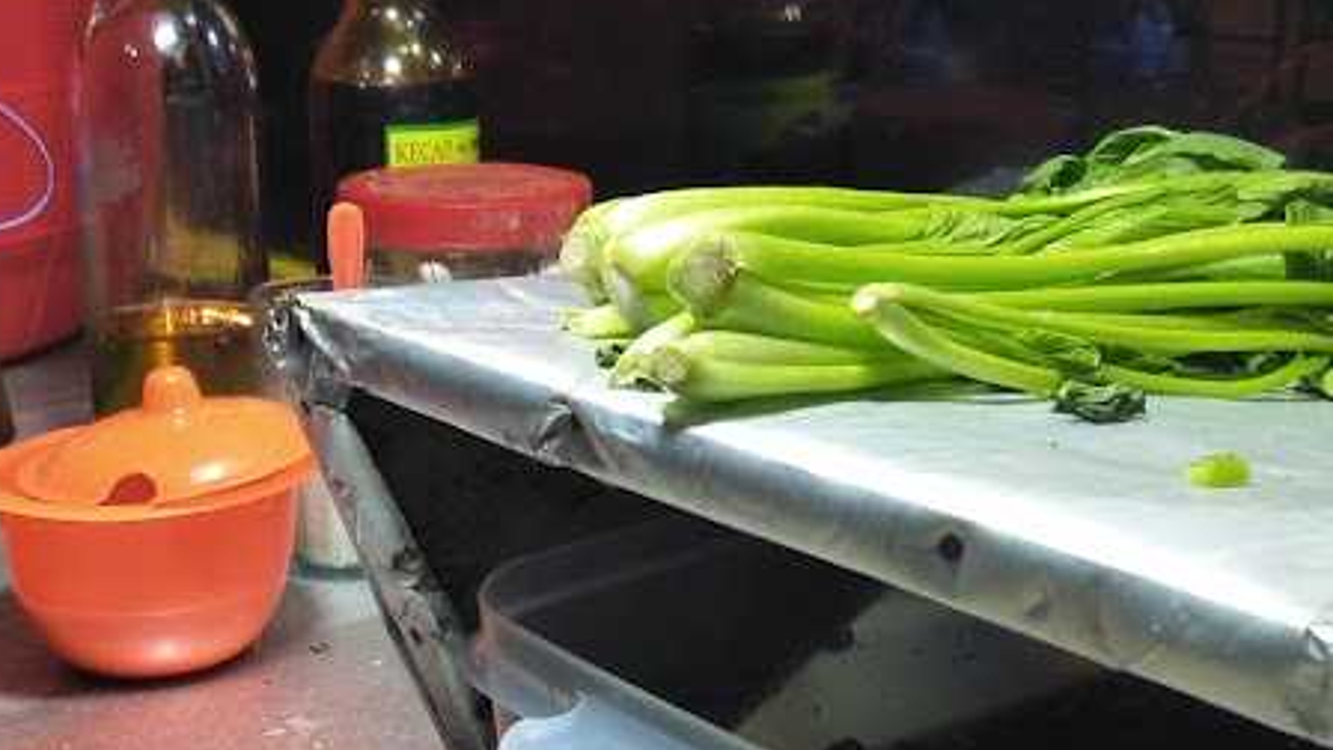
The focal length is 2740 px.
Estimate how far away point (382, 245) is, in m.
0.990
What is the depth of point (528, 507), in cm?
85.7
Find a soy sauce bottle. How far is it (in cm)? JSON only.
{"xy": [385, 7], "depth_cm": 119.4}
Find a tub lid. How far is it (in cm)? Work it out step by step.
Location: (165, 447)
Edge pixels: (16, 474), (299, 424)
Size in pixels = √((299 - 16)² + (474 - 424)²) = 287 px
Actual size ≈ 10.6 cm
Distance = focal length × actual size / size in pixels = 2740 × 10.6 / 287 = 101.2 cm
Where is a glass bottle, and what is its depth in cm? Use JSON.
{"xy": [162, 117], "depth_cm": 129.1}
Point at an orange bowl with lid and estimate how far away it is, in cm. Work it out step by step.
Location: (153, 528)
Edge pixels: (13, 584), (310, 462)
Size in pixels = √((310 - 13)² + (584 - 462)²) = 321 px
Actual size ≈ 11.8 cm
Distance = focal length × actual size / size in pixels = 2740 × 11.8 / 321 = 100.7 cm
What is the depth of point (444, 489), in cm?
84.3
